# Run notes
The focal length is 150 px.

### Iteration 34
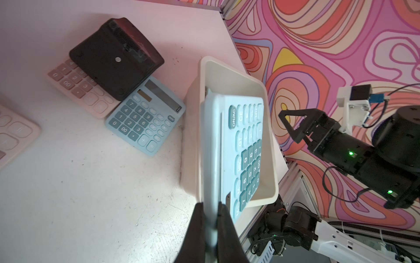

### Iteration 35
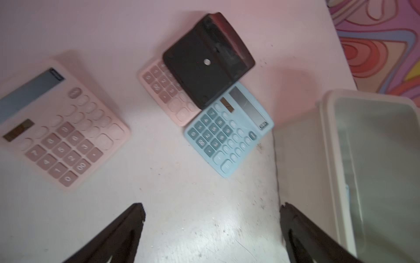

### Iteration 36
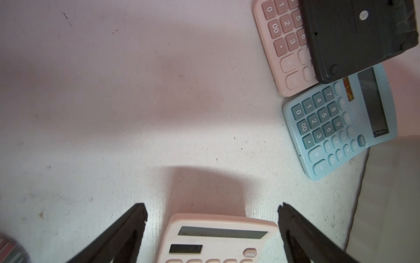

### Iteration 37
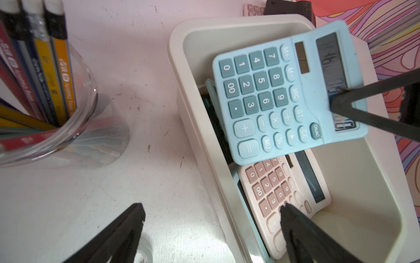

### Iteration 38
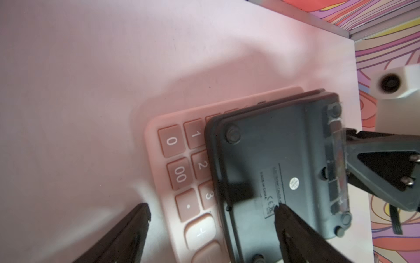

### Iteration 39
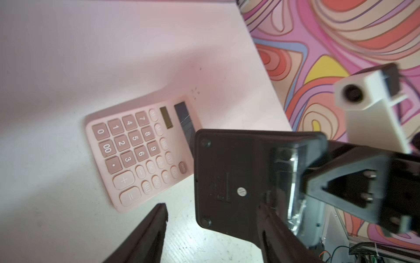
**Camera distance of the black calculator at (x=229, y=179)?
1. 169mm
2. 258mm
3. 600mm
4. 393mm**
1. 169mm

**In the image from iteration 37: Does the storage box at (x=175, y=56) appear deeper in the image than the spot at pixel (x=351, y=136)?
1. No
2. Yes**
1. No

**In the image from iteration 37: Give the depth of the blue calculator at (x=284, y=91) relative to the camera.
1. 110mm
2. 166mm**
2. 166mm

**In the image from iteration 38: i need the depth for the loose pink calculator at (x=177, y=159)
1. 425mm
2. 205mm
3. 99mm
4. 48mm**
3. 99mm

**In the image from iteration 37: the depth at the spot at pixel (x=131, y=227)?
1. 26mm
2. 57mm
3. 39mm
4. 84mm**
4. 84mm

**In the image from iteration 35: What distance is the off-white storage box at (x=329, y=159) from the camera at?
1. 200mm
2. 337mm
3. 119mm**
1. 200mm

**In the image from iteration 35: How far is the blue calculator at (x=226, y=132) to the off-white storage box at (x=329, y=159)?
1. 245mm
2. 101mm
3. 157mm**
3. 157mm

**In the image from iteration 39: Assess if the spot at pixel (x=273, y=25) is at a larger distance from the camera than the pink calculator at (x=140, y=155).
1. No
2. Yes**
2. Yes

